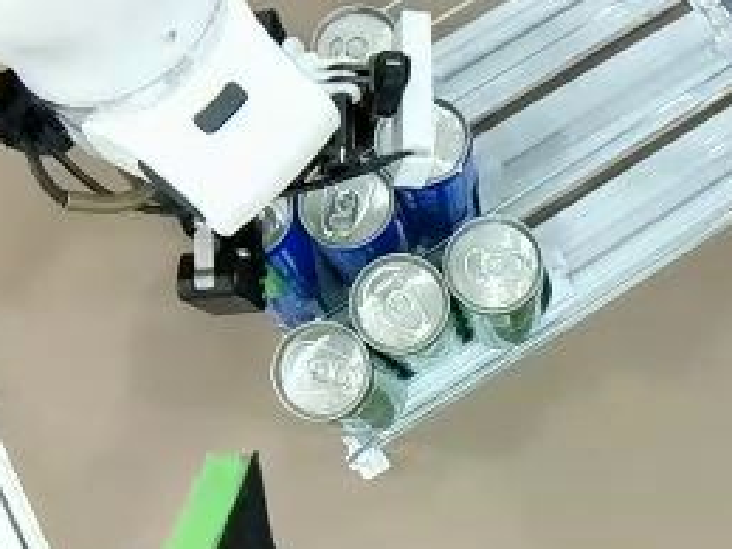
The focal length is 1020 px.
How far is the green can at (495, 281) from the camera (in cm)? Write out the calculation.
Real size ≈ 4.9 cm
Endpoints: (451, 291), (545, 270)
Size in pixels = √((545 - 451)² + (291 - 270)²) = 96 px
Distance from the camera = focal length × real size / size in pixels = 1020 × 4.9 / 96 = 52.1 cm
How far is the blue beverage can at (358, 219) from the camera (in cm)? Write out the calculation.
Real size ≈ 4.6 cm
Endpoints: (317, 243), (393, 199)
Size in pixels = √((393 - 317)² + (243 - 199)²) = 88 px
Distance from the camera = focal length × real size / size in pixels = 1020 × 4.6 / 88 = 53.3 cm
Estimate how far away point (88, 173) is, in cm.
68.8
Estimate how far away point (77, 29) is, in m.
0.30
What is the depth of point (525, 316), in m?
0.54
